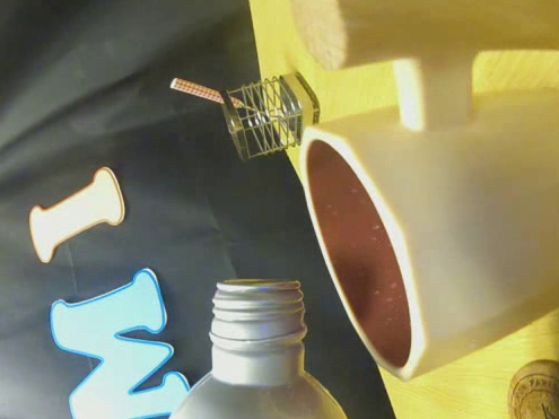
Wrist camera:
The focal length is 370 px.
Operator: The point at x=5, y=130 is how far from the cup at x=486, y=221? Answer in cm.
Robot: 105.6 cm
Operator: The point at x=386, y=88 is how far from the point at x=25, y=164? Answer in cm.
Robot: 96.4 cm
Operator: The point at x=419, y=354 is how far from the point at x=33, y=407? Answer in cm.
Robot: 85.8 cm
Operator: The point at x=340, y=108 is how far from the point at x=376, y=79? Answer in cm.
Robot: 8.3 cm
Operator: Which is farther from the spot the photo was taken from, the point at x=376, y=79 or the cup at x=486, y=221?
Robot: the point at x=376, y=79
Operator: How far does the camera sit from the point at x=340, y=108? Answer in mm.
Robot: 328 mm
